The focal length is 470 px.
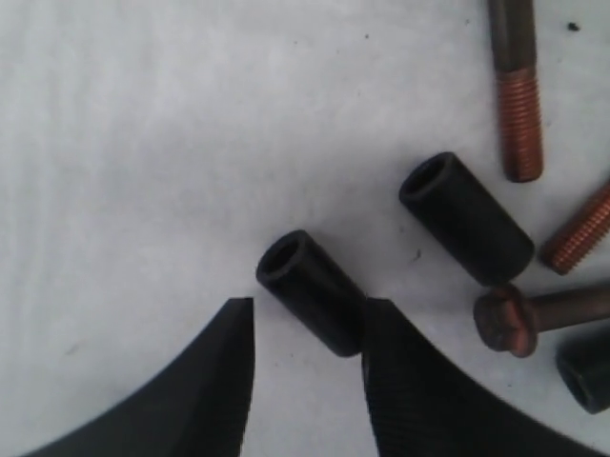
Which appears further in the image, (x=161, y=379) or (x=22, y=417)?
(x=22, y=417)

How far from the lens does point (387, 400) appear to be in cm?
9.3

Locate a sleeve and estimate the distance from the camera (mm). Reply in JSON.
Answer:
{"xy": [307, 285], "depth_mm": 124}

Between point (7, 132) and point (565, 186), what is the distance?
0.535ft

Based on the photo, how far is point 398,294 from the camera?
0.147 meters

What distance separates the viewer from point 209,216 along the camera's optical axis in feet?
0.465

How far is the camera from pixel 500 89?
0.128 meters

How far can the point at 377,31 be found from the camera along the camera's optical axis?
0.423ft

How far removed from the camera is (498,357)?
0.153 m

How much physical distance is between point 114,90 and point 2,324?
0.085 meters

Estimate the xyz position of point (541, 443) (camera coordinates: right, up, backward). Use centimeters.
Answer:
(3.0, -3.0, -6.1)

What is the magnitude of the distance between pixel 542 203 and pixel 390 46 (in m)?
0.066

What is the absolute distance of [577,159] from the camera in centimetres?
14.0

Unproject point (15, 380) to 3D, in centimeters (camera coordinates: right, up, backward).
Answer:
(-9.6, -5.7, -15.7)

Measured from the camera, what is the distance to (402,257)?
144mm

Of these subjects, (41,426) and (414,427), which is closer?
(414,427)

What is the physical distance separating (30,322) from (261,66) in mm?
110

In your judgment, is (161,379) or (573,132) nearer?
(161,379)
